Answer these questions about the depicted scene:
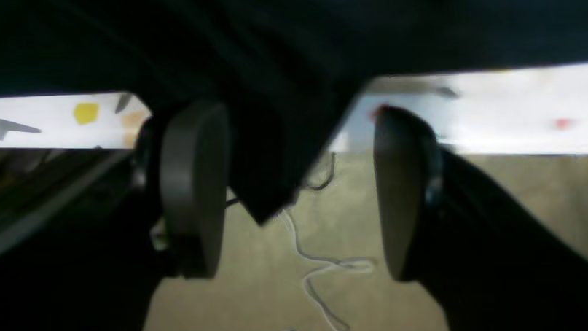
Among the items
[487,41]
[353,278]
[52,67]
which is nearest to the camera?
[487,41]

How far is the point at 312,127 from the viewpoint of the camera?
0.518 feet

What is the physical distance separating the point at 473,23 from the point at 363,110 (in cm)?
4.7

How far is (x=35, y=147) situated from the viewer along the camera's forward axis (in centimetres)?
18.9

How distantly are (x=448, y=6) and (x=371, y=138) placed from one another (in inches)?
2.09

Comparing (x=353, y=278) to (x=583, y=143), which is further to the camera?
(x=353, y=278)

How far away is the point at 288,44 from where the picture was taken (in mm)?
150

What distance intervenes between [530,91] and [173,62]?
0.135m

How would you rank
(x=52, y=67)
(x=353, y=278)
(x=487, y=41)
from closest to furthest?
(x=487, y=41) < (x=52, y=67) < (x=353, y=278)

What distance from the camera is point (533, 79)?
0.139 meters

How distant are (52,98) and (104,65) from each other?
32mm

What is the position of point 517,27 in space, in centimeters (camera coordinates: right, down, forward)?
(7.5, -4.6, 13.3)

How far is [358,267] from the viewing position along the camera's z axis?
1.182m

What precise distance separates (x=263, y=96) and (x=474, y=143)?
83mm

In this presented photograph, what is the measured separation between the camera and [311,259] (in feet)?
3.939

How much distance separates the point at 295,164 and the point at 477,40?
0.262 feet

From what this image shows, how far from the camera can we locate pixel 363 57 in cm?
14.6

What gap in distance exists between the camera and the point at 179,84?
16.4 centimetres

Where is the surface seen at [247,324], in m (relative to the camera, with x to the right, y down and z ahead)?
(-0.160, 0.545, 1.368)

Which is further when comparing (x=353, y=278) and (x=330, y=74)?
(x=353, y=278)

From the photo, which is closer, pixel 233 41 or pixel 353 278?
pixel 233 41

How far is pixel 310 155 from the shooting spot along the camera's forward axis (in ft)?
0.529

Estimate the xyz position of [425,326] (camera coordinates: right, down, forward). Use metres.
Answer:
(0.407, 0.499, 1.230)
